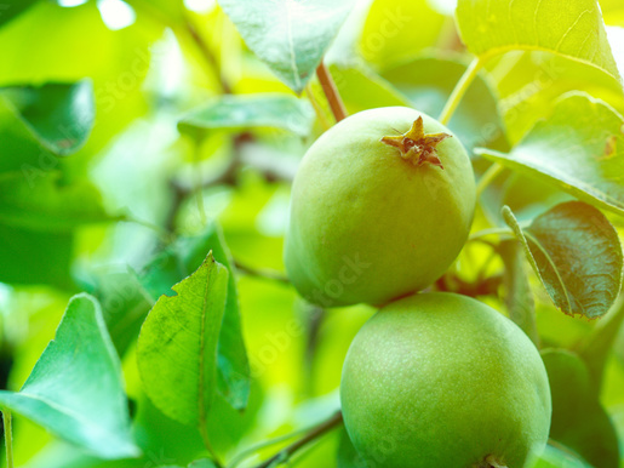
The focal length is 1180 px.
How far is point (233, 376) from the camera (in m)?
0.336
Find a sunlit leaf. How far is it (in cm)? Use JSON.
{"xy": [601, 163], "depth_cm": 29.0}
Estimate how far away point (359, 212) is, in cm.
27.2
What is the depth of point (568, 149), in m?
0.299
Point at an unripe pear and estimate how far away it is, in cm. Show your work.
Location: (445, 395)
Opposite edges: (355, 337), (532, 454)
Size in the image = √((532 − 355)² + (454 − 337)²) = 212 px
True size ≈ 4.8 cm
Distance = focal length × true size / size in the image = 1180 × 4.8 / 212 = 26.7 cm
